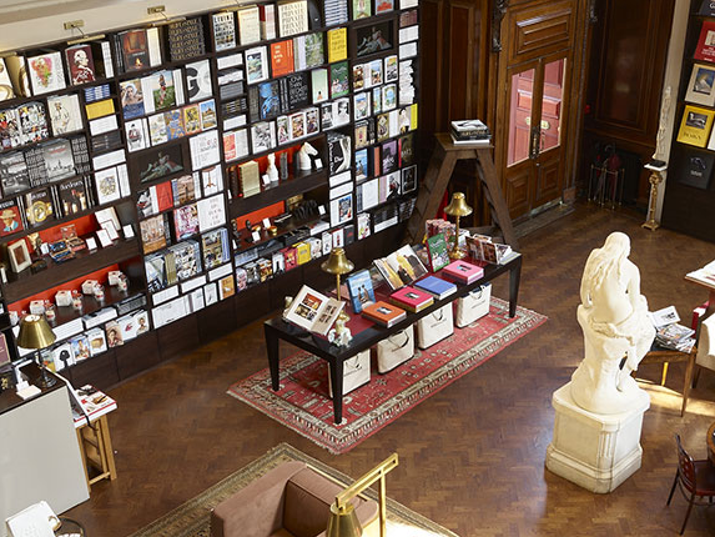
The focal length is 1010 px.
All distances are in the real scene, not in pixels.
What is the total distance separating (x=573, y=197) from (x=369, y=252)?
3.28m

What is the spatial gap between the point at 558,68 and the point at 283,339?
17.6ft

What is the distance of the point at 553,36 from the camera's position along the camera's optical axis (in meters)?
11.9

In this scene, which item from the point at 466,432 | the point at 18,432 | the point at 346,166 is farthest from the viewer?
the point at 346,166

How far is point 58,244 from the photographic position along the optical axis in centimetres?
884

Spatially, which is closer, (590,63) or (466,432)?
(466,432)

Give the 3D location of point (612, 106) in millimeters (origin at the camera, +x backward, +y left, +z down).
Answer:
(-12989, -3258, -2050)

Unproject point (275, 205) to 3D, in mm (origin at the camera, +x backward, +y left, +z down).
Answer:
(-10490, 834, -629)

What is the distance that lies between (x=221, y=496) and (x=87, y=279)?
2481 mm

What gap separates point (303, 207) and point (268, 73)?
5.15ft

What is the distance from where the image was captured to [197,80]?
927cm

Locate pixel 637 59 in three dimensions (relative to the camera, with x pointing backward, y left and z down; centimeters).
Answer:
(-1255, -345, -256)

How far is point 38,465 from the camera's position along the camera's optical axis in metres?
7.47

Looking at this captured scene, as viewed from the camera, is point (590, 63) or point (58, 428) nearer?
point (58, 428)

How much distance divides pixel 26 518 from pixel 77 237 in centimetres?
328

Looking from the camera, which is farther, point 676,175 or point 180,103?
point 676,175

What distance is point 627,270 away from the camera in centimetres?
748

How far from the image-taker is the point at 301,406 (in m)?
9.06

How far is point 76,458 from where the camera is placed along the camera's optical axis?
7.74 m

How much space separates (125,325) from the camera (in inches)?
369

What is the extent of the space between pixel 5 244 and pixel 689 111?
26.0 ft

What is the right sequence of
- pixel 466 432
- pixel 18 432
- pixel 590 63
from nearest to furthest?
pixel 18 432 < pixel 466 432 < pixel 590 63

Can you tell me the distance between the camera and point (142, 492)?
802 cm
